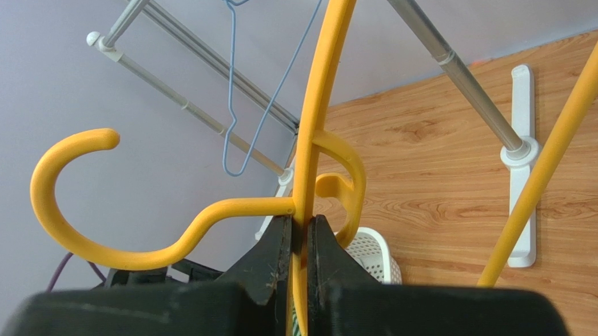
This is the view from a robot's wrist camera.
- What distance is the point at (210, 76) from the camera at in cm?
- 105.1 cm
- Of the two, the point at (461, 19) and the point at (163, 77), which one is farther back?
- the point at (163, 77)
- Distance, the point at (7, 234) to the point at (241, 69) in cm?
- 68.4 cm
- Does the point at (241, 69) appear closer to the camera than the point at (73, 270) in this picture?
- nope
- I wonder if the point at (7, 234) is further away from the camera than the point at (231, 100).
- nope
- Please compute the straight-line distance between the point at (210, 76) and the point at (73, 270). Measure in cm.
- 59.5 cm
